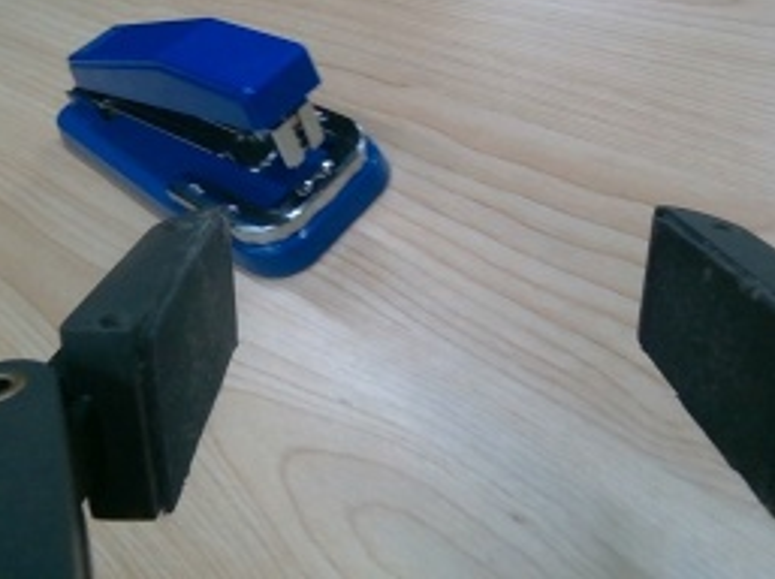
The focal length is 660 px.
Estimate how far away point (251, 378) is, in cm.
17.3
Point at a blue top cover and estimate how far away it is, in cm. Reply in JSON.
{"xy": [212, 70], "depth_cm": 17.2}
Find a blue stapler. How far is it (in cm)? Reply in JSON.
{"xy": [230, 149], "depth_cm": 19.8}
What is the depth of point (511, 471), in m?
0.144
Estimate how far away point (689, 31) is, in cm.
23.7
